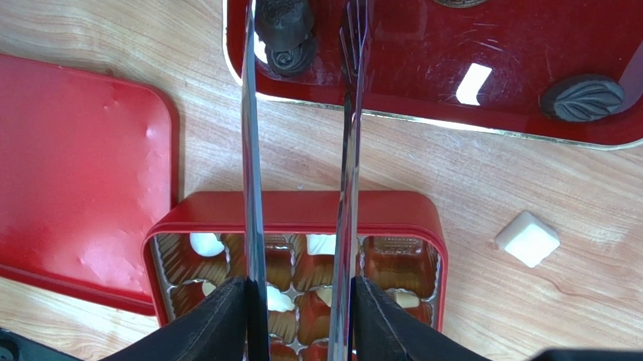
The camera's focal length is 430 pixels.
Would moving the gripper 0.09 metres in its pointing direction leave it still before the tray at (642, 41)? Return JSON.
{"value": true}
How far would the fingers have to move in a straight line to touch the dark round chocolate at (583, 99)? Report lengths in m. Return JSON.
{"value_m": 0.184}
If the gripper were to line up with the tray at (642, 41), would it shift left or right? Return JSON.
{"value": "right"}
